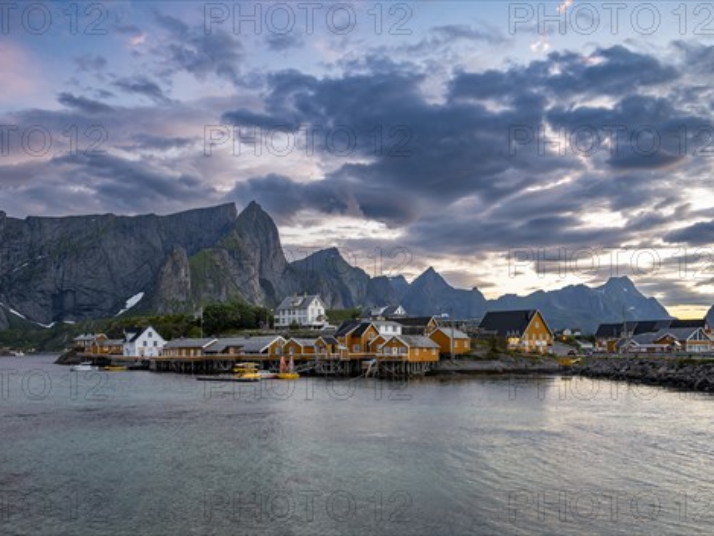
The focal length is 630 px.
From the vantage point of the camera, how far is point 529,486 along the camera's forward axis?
23598 millimetres

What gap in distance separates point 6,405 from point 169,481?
3580cm

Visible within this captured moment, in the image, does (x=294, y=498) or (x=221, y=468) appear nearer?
(x=294, y=498)

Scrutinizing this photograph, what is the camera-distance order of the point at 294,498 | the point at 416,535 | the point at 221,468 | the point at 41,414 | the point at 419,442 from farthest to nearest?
the point at 41,414
the point at 419,442
the point at 221,468
the point at 294,498
the point at 416,535

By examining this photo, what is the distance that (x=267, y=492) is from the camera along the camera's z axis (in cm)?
2321

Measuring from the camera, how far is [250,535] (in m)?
18.6

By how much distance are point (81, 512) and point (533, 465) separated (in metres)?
17.9

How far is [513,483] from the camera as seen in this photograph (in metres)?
24.1

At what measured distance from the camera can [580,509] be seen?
817 inches

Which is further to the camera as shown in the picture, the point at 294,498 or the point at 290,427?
the point at 290,427

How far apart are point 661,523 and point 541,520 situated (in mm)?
3589

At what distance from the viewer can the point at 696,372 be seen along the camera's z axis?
214ft

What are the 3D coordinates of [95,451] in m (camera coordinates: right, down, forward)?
(-12.90, 9.05, 31.07)

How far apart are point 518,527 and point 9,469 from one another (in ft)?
70.6

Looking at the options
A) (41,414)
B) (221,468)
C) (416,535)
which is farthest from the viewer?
(41,414)

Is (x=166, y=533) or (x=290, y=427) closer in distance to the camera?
(x=166, y=533)

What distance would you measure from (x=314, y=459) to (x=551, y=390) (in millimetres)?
39017

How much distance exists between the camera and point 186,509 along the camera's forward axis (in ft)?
69.6

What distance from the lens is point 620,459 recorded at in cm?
2841

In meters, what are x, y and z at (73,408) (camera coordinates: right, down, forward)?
(-22.35, 11.14, 49.80)

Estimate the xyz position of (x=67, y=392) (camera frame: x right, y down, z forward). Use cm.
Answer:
(-3040, 1307, 6631)

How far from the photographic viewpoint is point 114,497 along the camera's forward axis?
22693 mm

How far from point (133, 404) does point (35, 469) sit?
25.6 m
